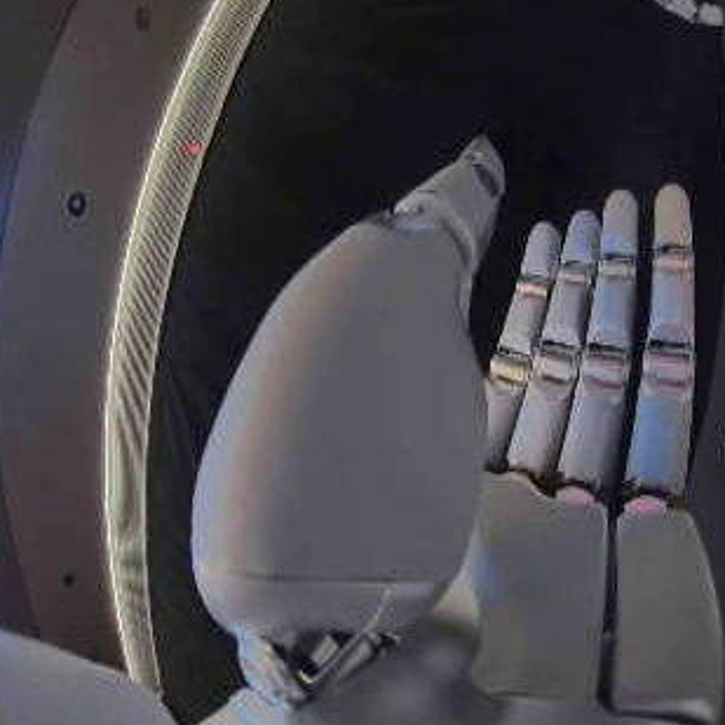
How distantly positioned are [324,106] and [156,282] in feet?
2.64

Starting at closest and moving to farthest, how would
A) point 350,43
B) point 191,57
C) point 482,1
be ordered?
point 482,1
point 350,43
point 191,57

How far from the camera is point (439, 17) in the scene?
1.771ft

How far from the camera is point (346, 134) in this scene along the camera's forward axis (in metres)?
0.66

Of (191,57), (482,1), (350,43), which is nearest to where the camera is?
(482,1)

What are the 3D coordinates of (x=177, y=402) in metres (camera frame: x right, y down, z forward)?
(-0.622, 0.126, 1.000)

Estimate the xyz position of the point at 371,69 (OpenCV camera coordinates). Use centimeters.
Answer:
(-0.5, -56.4, 63.6)

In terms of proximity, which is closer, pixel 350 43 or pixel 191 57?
pixel 350 43

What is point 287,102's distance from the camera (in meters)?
0.80

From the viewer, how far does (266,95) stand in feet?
2.88

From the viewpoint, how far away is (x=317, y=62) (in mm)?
753

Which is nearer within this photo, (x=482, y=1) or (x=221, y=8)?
(x=482, y=1)

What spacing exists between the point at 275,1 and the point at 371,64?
2.815 ft

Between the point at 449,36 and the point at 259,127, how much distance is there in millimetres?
620

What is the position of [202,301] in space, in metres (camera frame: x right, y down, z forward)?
(-0.497, -0.129, 0.929)

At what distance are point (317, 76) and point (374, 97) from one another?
0.826 feet

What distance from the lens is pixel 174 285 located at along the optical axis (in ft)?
3.52

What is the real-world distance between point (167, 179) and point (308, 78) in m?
0.64

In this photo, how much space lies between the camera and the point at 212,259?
3.018ft

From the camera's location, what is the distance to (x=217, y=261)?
902 mm

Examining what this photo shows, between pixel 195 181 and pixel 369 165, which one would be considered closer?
pixel 369 165

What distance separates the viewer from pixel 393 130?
0.60 metres

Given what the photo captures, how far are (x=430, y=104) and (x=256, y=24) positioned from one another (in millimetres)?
1080
